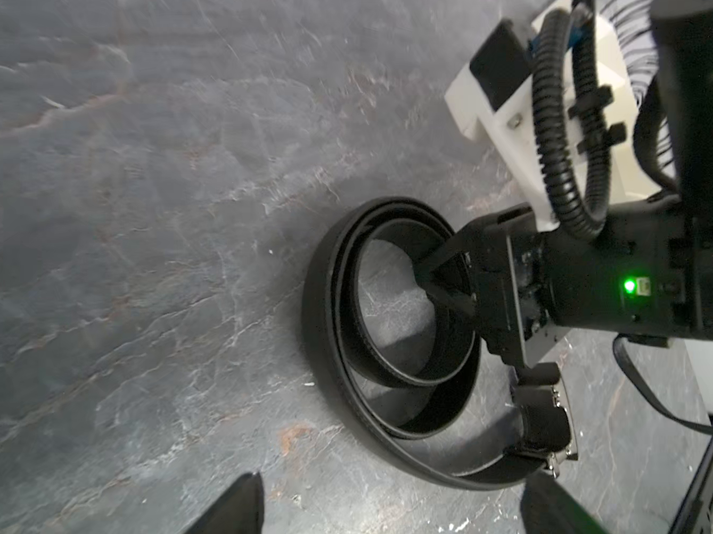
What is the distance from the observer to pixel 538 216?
15.8 cm

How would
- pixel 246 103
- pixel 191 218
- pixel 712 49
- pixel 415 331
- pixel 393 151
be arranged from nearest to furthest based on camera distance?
pixel 712 49 → pixel 191 218 → pixel 246 103 → pixel 415 331 → pixel 393 151

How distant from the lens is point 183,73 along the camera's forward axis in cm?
20.8

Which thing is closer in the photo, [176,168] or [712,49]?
[712,49]

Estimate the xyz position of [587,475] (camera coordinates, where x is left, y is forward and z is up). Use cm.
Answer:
(-21.6, 30.4, -18.2)

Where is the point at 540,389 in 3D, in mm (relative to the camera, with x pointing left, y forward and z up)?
(-140, 254, -87)

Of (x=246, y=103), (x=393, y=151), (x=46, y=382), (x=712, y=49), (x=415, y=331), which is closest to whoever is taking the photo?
(x=712, y=49)

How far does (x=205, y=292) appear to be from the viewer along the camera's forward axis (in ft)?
0.604

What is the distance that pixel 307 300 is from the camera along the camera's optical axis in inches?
7.84

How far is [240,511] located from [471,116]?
0.176 meters

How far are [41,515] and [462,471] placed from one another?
0.713ft

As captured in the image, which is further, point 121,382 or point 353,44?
point 353,44

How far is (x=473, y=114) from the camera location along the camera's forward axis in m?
0.176

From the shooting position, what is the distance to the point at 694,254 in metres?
0.117

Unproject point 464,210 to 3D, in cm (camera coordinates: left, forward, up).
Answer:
(-9.5, 30.3, 4.5)

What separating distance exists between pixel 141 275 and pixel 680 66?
0.678 feet

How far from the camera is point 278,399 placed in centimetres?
18.8

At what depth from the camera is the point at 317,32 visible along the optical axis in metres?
0.265

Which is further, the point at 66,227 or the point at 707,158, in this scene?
the point at 66,227

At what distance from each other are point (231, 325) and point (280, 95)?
0.139m

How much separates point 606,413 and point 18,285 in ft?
1.511

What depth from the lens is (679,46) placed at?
8.3 cm

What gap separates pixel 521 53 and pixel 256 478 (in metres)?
0.176
